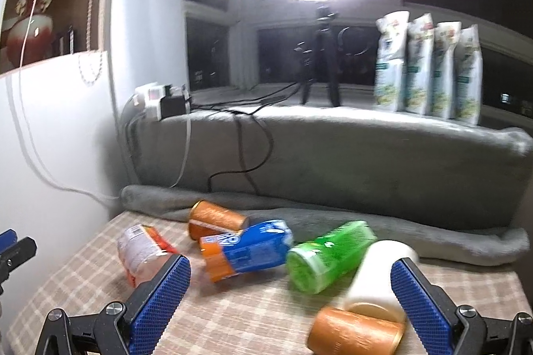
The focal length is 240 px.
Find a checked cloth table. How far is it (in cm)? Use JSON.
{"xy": [247, 353], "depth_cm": 22.0}
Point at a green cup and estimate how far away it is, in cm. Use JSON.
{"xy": [328, 255], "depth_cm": 28.1}
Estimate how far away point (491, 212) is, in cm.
30.9
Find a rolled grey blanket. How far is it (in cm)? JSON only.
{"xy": [326, 216], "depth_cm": 36.9}
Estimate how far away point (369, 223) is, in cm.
34.5
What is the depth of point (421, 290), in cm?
7.9
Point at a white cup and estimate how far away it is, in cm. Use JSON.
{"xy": [377, 279], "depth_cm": 23.0}
